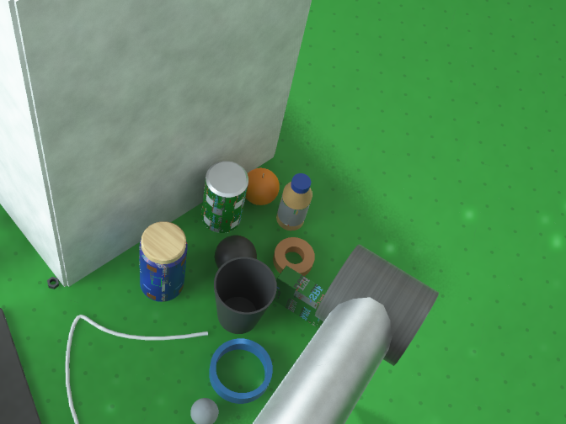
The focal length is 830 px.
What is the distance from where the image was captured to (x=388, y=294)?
86.7 centimetres

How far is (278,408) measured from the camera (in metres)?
0.75

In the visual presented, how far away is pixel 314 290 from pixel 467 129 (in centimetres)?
49.7

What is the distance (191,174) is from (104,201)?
173 millimetres

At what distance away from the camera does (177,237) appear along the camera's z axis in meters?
1.18

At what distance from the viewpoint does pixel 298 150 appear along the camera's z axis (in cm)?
145.9

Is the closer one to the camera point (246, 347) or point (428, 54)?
point (246, 347)

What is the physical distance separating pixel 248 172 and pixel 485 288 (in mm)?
435

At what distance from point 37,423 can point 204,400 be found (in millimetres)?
234

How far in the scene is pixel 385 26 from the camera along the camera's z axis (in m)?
1.64

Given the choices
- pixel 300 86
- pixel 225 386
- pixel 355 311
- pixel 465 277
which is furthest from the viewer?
pixel 300 86

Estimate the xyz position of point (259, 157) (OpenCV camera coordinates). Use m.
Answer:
(-0.039, -0.092, 1.403)

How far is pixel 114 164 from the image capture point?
42.65 inches

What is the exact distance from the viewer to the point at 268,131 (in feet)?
4.42

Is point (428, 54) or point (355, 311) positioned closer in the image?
point (355, 311)

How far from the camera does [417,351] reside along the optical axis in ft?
4.25

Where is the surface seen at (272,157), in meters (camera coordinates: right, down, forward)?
(-0.018, -0.095, 1.442)
